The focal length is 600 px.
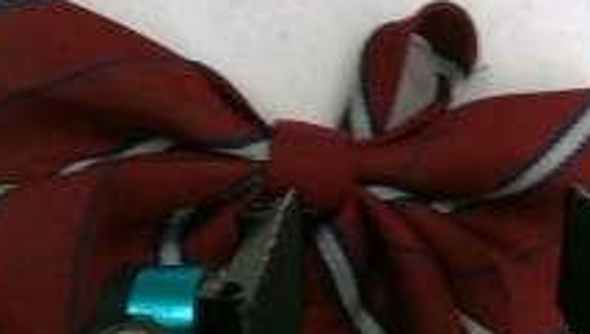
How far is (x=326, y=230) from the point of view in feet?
0.35

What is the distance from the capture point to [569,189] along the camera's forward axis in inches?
3.84

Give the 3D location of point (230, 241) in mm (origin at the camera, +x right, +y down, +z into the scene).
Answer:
(-10, 12, 98)

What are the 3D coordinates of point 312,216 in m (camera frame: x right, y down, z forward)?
(0.004, 0.009, 0.108)

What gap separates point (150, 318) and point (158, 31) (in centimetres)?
7.8

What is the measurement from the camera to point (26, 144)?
0.11 m

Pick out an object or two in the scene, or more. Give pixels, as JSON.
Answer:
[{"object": "bow tie", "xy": [67, 197]}]

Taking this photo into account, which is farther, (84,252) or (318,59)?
(318,59)

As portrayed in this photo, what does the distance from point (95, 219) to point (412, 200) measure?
0.188ft

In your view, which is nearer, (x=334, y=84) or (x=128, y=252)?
(x=128, y=252)

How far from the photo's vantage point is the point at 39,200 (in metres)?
0.11

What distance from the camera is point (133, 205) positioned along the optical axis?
0.359 feet

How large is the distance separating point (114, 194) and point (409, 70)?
0.06 m

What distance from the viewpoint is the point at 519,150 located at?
108mm

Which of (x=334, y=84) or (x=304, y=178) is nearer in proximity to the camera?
(x=304, y=178)

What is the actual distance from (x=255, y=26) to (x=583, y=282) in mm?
86

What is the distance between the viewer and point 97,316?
0.07m

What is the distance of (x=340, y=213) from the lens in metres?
0.11
